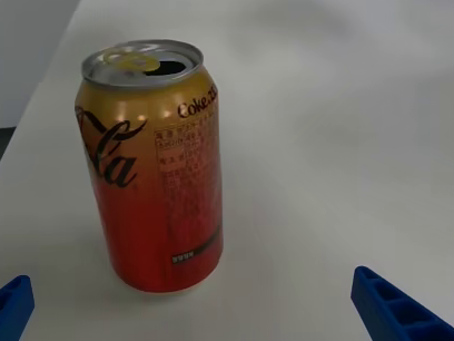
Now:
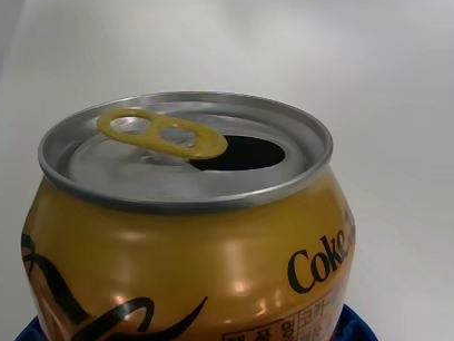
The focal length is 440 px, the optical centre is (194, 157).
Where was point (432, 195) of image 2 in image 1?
[396, 170]
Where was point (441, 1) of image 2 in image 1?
[417, 49]
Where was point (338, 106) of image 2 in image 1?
[326, 112]
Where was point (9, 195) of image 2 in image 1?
[50, 154]
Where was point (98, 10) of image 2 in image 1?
[129, 40]
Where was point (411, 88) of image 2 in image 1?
[386, 103]
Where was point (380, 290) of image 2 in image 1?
[348, 225]
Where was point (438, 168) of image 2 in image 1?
[403, 154]
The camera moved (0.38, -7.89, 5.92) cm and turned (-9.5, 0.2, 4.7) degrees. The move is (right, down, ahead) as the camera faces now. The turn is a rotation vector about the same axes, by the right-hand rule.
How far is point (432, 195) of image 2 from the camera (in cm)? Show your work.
Same point in image 1: (396, 170)
Lens distortion: small
Corrected for the turn = (396, 170) rotated by (9.5, -0.2, -4.7) degrees = (394, 80)
Disparity in y = 80 - 195 = -115 px
Pixels from centre = 80 - 157 = -77 px
Depth = (focal length * move down - pixels from centre * move ahead) / disparity = (440 * (-7.89) - (-77) * 5.92) / (-115) = (-3471.6 - (-455.84)) / (-115) = -3015.76 / (-115) = 26.2 cm
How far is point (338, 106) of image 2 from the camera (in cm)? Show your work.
Same point in image 1: (326, 112)
Lens distortion: small
Corrected for the turn = (326, 112) rotated by (9.5, -0.2, -4.7) degrees = (321, 25)
Disparity in y = 25 - 106 = -81 px
Pixels from centre = 25 - 157 = -132 px
Depth = (focal length * move down - pixels from centre * move ahead) / disparity = (440 * (-7.89) - (-132) * 5.92) / (-81) = (-3471.6 - (-781.44)) / (-81) = -2690.16 / (-81) = 33.2 cm
